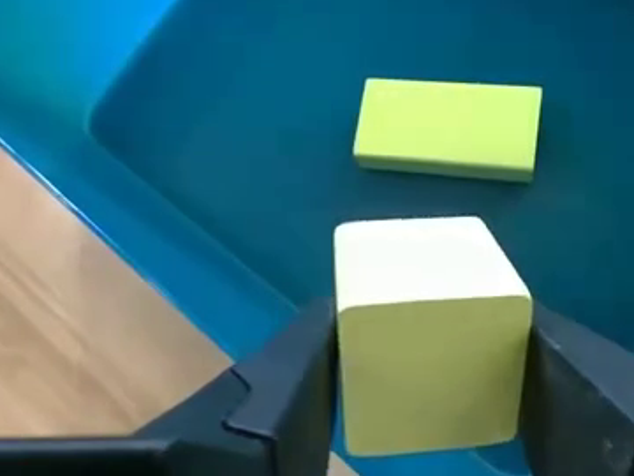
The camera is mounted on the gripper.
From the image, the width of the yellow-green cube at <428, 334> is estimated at 3.0 centimeters.
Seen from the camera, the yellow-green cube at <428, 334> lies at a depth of 8.9 centimeters.
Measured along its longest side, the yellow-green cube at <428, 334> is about 4.2 centimeters.
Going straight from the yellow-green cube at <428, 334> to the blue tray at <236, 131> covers 16.3 centimeters.
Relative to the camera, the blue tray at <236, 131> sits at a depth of 23.0 centimeters.
